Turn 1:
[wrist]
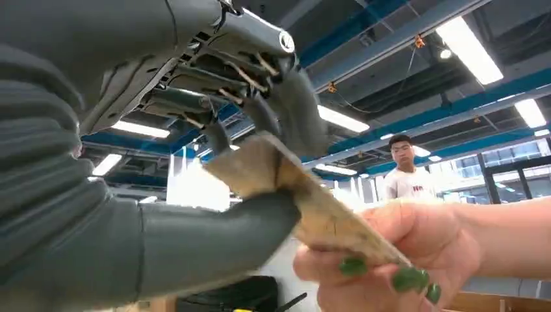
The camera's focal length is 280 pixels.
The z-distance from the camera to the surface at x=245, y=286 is 0.70 m.
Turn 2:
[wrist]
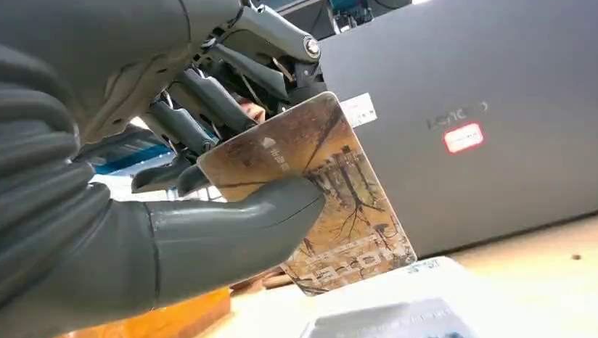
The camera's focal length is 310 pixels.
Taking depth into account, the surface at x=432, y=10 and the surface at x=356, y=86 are 0.10 m apart.
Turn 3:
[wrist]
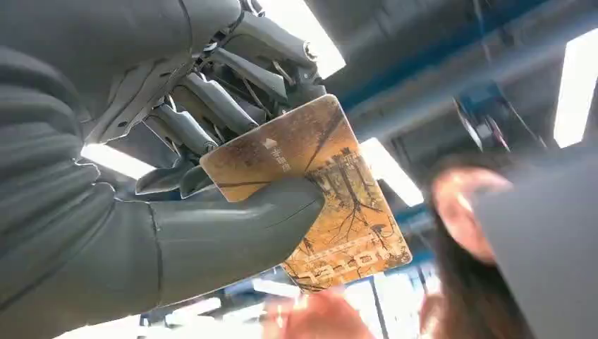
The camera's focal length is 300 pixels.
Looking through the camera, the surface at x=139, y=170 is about 2.34 m away.
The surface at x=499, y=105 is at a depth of 1.45 m.
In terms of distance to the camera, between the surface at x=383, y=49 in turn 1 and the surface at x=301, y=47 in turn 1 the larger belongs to the surface at x=301, y=47 in turn 1.
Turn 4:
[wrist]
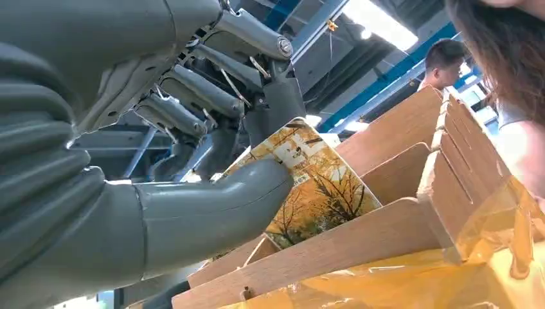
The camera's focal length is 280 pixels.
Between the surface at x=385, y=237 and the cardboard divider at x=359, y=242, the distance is 0.01 m.
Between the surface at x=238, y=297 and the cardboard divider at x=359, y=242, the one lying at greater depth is the surface at x=238, y=297.
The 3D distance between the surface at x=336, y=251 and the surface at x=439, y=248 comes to 0.03 m.
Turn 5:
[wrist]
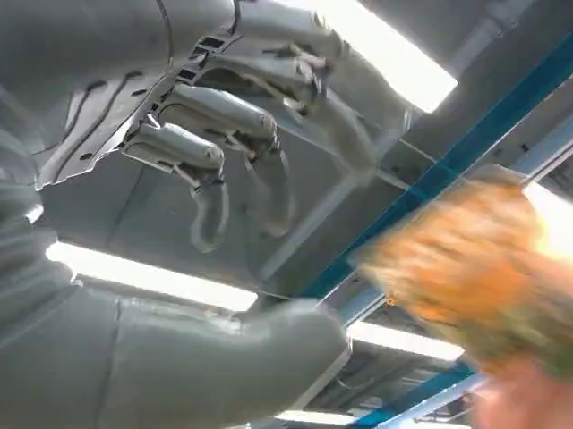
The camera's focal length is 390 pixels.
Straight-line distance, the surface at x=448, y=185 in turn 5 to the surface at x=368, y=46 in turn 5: 1.13 m.
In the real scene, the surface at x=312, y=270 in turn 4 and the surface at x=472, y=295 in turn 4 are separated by 0.05 m, point to point.
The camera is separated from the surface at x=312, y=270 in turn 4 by 0.11 m.
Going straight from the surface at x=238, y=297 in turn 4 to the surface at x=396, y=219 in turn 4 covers 0.10 m.
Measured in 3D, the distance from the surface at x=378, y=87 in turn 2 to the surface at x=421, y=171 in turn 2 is 0.09 m.
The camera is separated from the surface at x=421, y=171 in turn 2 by 0.29 m.
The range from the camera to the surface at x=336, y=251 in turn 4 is 0.10 m.
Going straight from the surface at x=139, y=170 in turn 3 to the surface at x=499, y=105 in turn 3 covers 2.41 m.
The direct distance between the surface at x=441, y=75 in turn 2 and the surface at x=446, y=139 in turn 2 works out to 0.06 m.
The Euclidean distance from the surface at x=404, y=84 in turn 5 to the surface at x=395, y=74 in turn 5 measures 0.06 m.
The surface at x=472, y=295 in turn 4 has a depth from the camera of 0.07 m.
